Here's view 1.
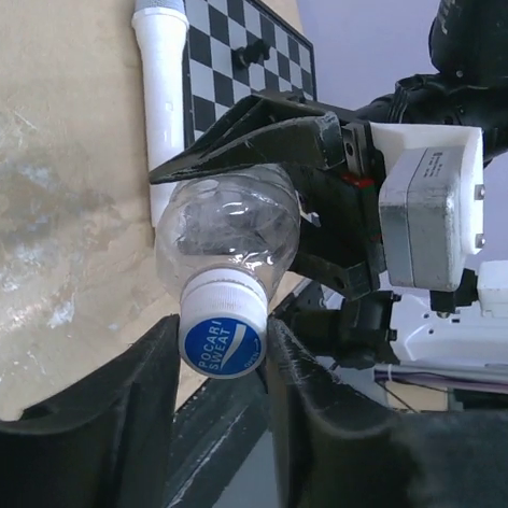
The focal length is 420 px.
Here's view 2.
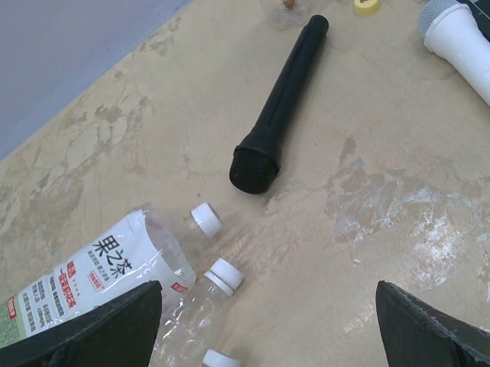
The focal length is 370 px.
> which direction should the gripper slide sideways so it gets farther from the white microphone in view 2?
left
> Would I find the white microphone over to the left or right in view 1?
left
